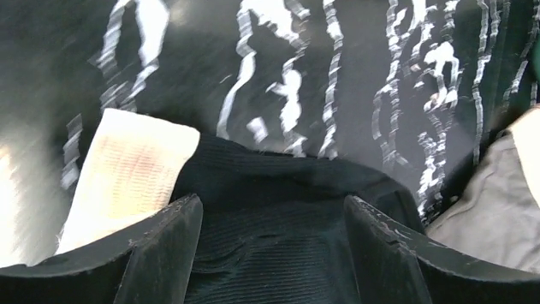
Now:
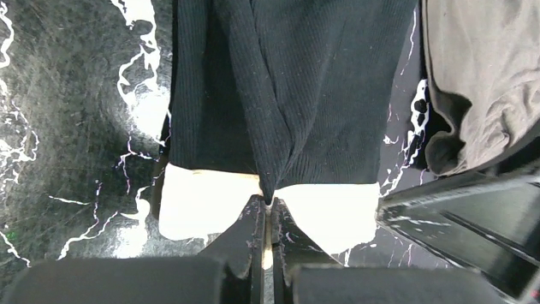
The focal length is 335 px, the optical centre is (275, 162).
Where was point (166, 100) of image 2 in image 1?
out of view
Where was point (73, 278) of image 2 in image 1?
on the gripper
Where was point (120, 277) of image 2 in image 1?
on the gripper
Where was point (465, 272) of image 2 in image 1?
on the gripper
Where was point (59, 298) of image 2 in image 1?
on the gripper
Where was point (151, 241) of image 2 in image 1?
out of view
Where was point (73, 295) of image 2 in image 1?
on the gripper
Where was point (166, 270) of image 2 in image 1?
on the gripper
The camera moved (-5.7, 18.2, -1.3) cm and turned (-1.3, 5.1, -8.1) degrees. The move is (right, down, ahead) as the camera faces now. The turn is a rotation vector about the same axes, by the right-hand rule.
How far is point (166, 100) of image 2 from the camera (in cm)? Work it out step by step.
Match in image 1: out of view, so can't triangulate
Depth by eye ~ 16.3 cm
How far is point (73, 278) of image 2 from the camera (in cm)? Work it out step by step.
Match in image 1: it moves with the camera, so can't triangulate
Depth by eye ~ 3.3 cm
